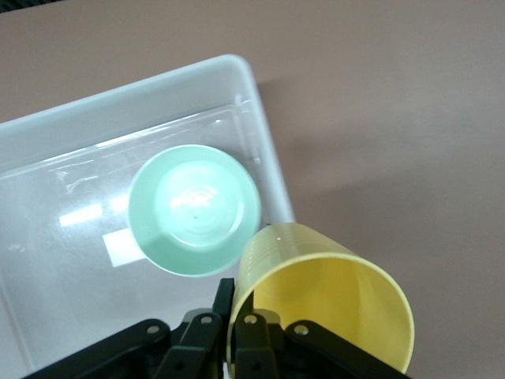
Operator: Given the mint-green bowl at (195, 208) and the cup at (302, 275), return the one closer to the camera. Answer in a sentence.
Robot: Measured from the camera, the closer of the mint-green bowl at (195, 208) and the cup at (302, 275) is the cup.
Operator: Measure the width of the mint-green bowl at (195, 208) from the image. Answer in a sentence.
Robot: The estimated width of the mint-green bowl at (195, 208) is 0.133 m.
Operator: The mint-green bowl at (195, 208) to the cup at (302, 275), how far? Answer in a sentence.
Robot: Taking depth into account, the mint-green bowl at (195, 208) and the cup at (302, 275) are 0.163 m apart.
